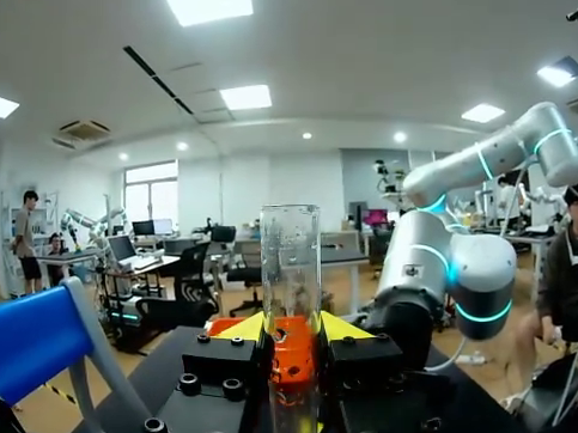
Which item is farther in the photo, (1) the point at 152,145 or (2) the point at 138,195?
(2) the point at 138,195

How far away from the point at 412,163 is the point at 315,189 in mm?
2480

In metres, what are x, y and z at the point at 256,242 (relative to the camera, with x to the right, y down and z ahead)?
(-0.495, 0.396, 3.880)

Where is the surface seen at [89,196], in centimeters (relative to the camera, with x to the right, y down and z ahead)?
(-429.7, -43.9, 422.1)

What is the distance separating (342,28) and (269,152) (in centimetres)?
371.2

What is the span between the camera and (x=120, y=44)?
1.463m

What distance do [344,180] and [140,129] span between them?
4.157 m

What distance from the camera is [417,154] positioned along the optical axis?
5.485 metres

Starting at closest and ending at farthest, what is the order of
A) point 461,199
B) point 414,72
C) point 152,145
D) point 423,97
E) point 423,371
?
point 423,371 < point 414,72 < point 423,97 < point 152,145 < point 461,199

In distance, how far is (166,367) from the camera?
0.446 m

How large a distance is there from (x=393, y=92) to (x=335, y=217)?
3004mm

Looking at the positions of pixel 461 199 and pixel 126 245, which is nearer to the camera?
pixel 126 245

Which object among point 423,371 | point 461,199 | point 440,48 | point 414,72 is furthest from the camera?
point 461,199

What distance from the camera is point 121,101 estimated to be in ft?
8.040

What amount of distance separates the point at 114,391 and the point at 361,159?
18.855 feet

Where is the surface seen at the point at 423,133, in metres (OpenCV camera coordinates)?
(2.577, -1.612, 4.239)

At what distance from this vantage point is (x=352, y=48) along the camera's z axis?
2.035m

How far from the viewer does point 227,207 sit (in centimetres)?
527.5

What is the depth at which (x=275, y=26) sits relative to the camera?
171.3 cm

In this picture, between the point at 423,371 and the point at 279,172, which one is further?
the point at 279,172

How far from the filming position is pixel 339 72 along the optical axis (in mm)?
2509

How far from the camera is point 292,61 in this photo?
7.491 ft

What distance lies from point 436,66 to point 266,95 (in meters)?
2.102
